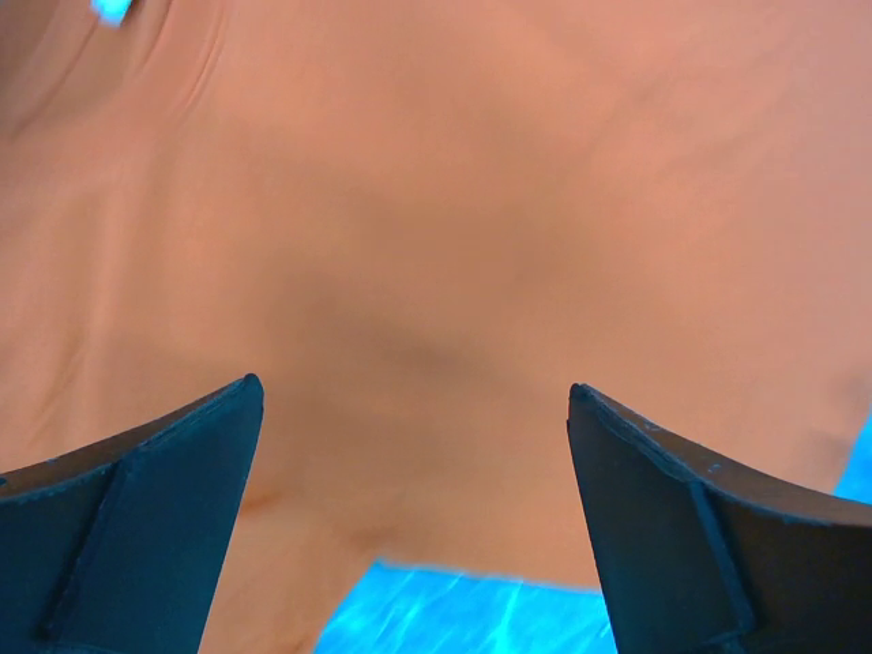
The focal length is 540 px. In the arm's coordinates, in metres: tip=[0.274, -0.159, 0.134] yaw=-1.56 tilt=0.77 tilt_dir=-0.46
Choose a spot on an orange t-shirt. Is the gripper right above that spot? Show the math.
Orange t-shirt: at (425, 214)
Spot straight below the gripper: (323, 318)
Offset right in the picture ≈ 0.053 m
Offset up in the picture ≈ 0.049 m
Picture right, in the arm's axes = (cos(yaw), sin(yaw)) = (cos(-1.56), sin(-1.56)) = (0.011, -1.000)
Picture up, in the arm's axes = (-sin(yaw), cos(yaw)) = (1.000, 0.011)
Move = offset right × picture right + offset up × picture up = 0.053 × (0.011, -1.000) + 0.049 × (1.000, 0.011) = (0.050, -0.052) m
New position = tip + move = (0.274, -0.159) + (0.050, -0.052) = (0.324, -0.211) m
Length of the move = √(0.050² + (-0.052)²) = 0.072 m
Lined up (within 0.02 m)? 0.072 ≥ 0.02, so no
